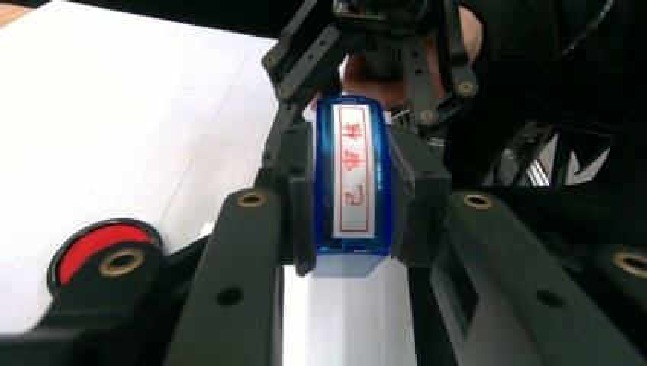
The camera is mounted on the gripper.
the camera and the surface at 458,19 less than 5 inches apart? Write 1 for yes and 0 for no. 0
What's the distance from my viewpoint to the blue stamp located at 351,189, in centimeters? Approx. 8.9 centimeters
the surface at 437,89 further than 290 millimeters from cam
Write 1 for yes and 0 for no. 0
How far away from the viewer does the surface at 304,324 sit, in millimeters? Approx. 225 millimeters
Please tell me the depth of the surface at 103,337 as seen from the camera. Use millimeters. Approx. 45 millimeters
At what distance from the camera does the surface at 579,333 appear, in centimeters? Approx. 4.6 centimeters
